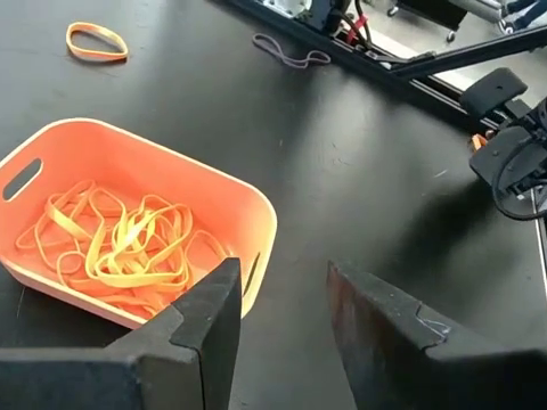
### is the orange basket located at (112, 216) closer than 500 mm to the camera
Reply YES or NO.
YES.

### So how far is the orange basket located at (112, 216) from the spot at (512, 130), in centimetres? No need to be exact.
38 cm

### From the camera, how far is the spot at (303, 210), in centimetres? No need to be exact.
Roughly 32 cm.

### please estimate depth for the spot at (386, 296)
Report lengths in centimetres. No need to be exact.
Somewhere near 8 cm.

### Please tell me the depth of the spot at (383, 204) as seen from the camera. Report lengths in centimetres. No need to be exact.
36 cm or so.

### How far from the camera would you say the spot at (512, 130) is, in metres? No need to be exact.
Looks like 0.38 m.

